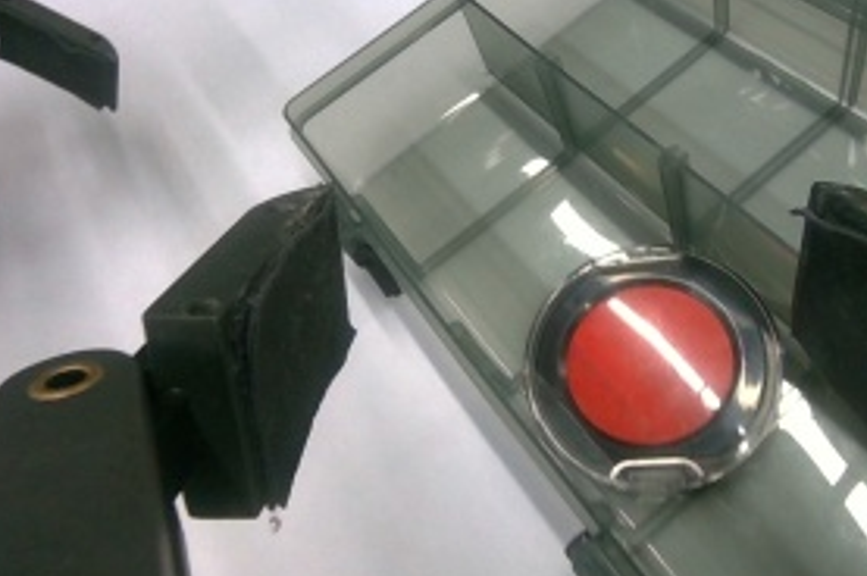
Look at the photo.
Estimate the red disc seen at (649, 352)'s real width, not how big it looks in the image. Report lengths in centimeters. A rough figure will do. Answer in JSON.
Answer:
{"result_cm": 4}
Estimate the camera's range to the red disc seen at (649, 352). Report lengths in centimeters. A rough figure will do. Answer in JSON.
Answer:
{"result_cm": 16}
